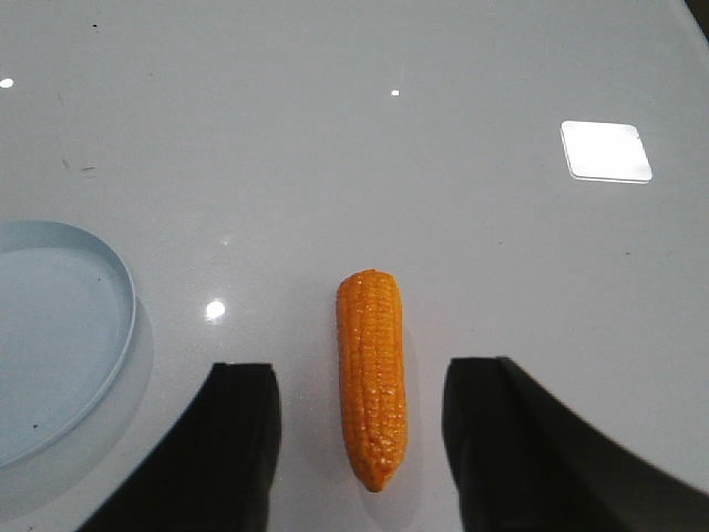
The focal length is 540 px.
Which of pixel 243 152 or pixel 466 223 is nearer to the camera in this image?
pixel 466 223

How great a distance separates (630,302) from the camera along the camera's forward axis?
0.403m

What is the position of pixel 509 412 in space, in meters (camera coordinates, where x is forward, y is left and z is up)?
(0.099, -0.028, -0.029)

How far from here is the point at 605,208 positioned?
457 millimetres

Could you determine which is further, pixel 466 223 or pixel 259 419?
pixel 466 223

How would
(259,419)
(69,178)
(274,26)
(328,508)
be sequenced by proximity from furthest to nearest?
1. (274,26)
2. (69,178)
3. (328,508)
4. (259,419)

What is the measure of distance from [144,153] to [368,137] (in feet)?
0.653

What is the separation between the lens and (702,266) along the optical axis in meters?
0.424

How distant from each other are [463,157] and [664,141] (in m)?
0.190

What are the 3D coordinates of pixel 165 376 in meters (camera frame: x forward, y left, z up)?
(0.360, 0.122, -0.081)

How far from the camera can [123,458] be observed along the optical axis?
1.079ft

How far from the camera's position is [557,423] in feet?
0.297

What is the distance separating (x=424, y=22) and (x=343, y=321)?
1.365ft

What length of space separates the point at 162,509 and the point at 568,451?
5.9 centimetres

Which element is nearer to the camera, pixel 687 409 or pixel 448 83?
pixel 687 409

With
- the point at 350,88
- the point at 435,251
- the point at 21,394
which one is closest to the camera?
the point at 21,394

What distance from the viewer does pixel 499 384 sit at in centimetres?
10.7

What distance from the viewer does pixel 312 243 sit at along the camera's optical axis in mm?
428

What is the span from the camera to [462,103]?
534 millimetres

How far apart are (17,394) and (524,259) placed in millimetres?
364

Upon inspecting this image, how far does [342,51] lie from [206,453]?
0.552 metres

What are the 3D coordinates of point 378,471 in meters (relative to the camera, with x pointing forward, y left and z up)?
(0.285, -0.014, -0.114)

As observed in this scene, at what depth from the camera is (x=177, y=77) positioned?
1.797 feet
